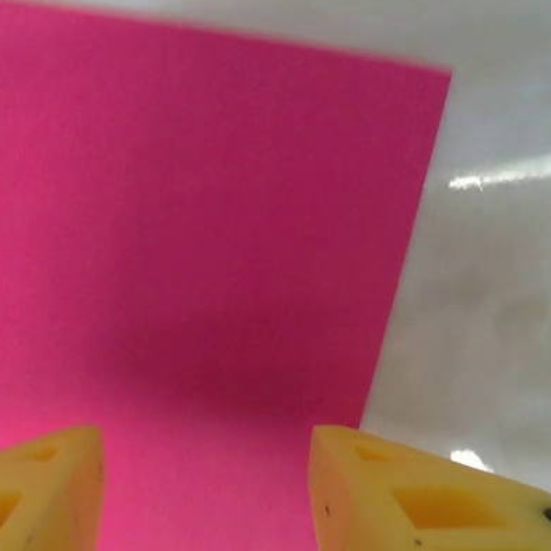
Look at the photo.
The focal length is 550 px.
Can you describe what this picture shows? A flat pink sheet with straight edges lies on a shiny whitish surface, with two yellow gripper fingers reaching in from the bottom corners.
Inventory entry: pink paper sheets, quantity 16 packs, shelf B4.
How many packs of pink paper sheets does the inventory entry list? 16 packs
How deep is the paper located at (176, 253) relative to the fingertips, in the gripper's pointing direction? 25 mm
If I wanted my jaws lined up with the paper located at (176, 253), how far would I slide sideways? left: 6 mm
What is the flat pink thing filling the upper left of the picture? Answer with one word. Paper
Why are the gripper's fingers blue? They aren't blue; the gripper's fingers are yellow.
